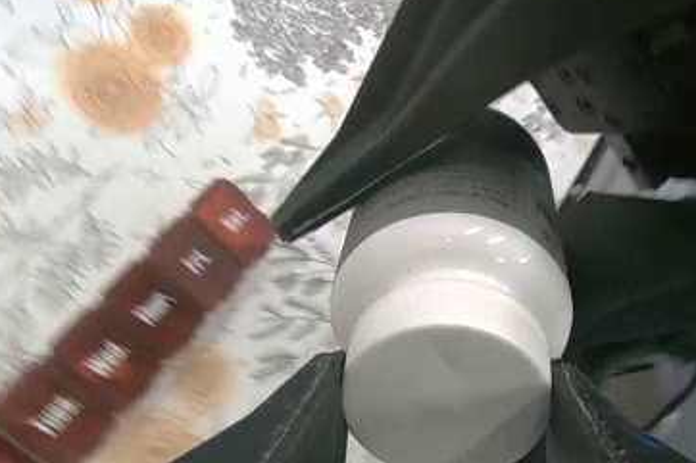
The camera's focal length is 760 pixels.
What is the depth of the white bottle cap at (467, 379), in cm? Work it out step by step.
True size ≈ 3.7 cm
Edge pixels: (345, 379), (550, 379)
Size in pixels = 550 - 345 = 205 px
Distance from the camera = focal length * true size / size in pixels = 760 * 3.7 / 205 = 13.7 cm
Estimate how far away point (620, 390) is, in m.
0.528
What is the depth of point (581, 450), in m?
0.107
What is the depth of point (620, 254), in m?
0.186
